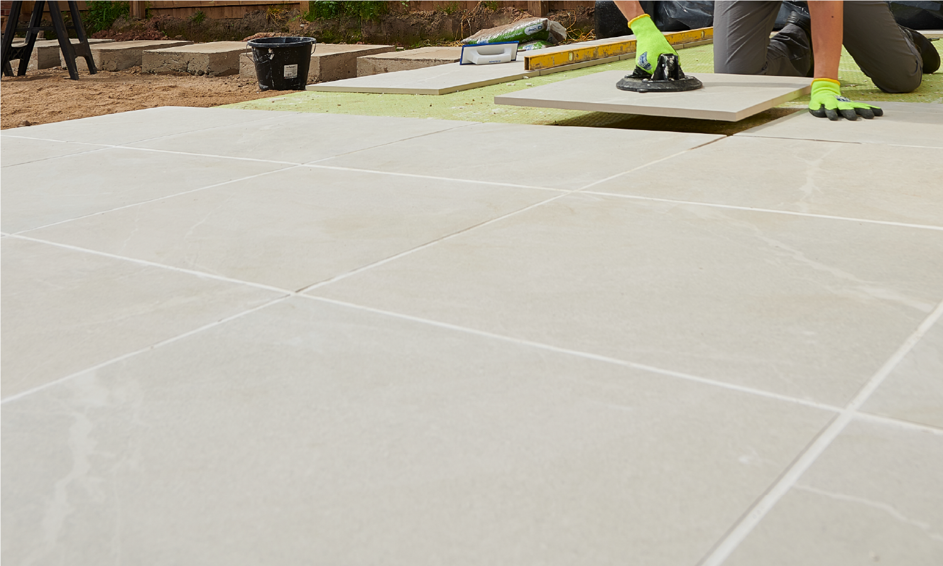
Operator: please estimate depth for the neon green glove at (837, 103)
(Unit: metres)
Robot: About 3.41 m.
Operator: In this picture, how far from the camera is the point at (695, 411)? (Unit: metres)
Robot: About 2.15 m.
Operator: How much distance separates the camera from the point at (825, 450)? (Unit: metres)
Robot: About 2.09 m.
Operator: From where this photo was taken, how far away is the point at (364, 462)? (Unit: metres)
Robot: About 2.11 m.
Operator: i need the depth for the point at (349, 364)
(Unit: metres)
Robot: About 2.26 m.
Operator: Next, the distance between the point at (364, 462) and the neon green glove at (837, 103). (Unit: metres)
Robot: About 1.96 m.
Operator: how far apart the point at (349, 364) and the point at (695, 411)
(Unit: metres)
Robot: About 0.64 m.
